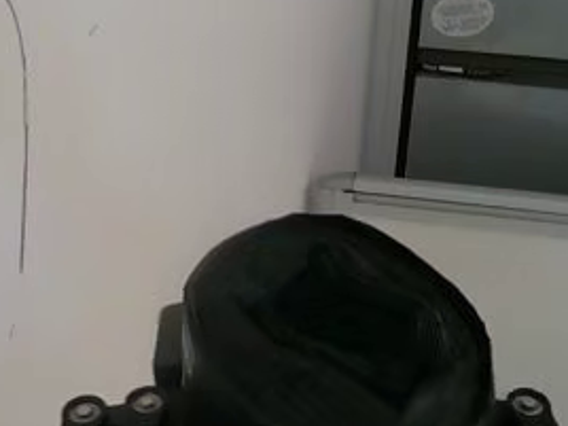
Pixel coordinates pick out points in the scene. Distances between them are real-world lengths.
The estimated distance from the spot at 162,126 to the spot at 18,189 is 0.14 m.
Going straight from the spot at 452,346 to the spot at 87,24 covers 0.25 m.
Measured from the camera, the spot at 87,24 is 0.34 m away.
